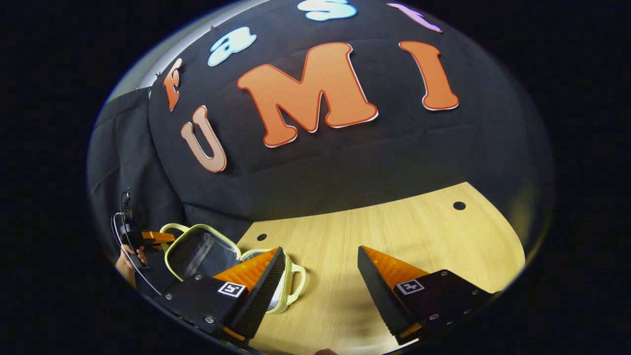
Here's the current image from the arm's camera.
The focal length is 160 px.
how far away is pixel <449, 213> from the black cloth wall near <345, 162>
(in cm) Round it. Just the number. 44
What's the camera's distance to the black cloth wall near <345, 162> in cm? Round it. Just the number. 50
Distance of pixel <337, 157> from the lens in cm? Round it. Just the number. 49
Estimate depth: the wooden table near <395, 231>. (in cm) Round it. Just the number. 45
In this picture, how far from the camera is pixel <351, 133> in cm? Round it. Just the number. 43
Is pixel <197, 147> in front of pixel <402, 78>, as seen from the camera? No.
